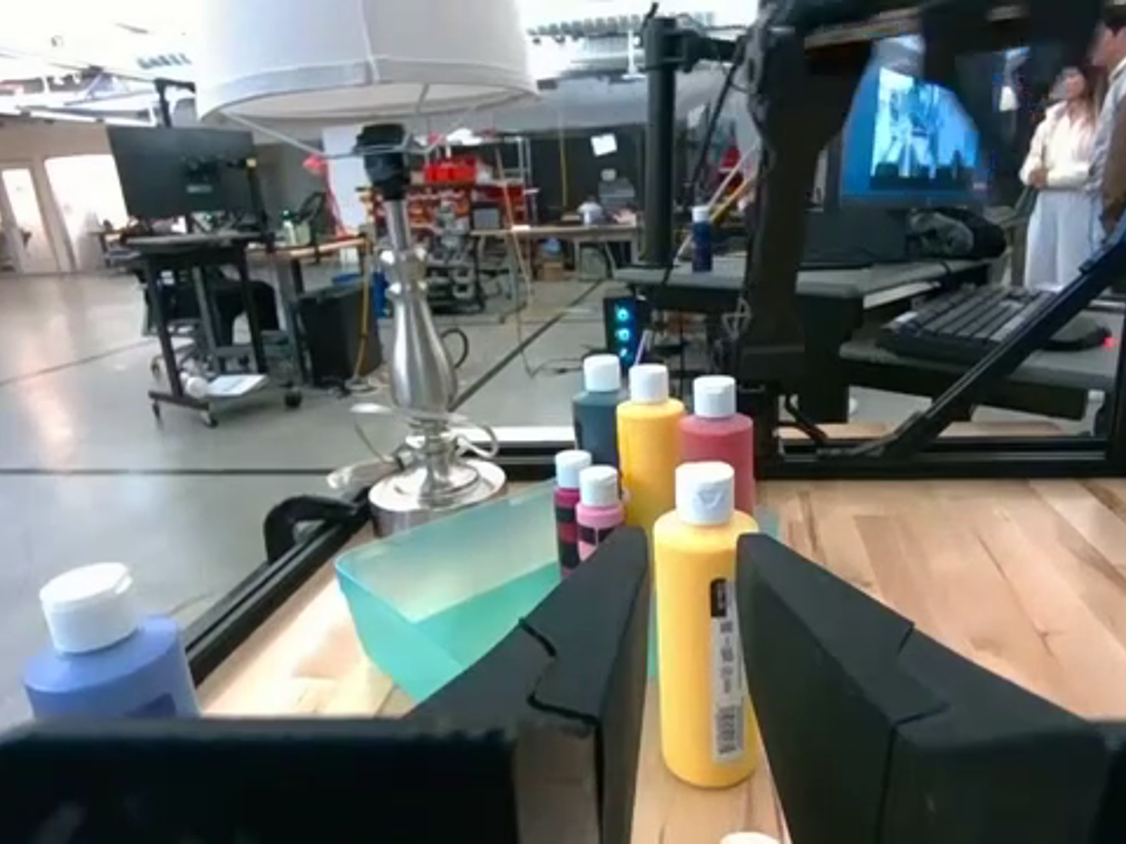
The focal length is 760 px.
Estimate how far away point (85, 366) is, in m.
4.50
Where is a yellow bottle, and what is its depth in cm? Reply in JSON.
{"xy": [707, 723], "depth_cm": 36.9}
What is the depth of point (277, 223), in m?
3.71
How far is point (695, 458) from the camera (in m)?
0.50
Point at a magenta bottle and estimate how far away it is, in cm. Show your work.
Position in the image: (714, 430)
Endpoints: (681, 445), (751, 445)
Apparent size = 751 - 681 = 70 px
True size ≈ 4.5 cm
Depth = focal length × true size / apparent size = 760 × 4.5 / 70 = 48.9 cm
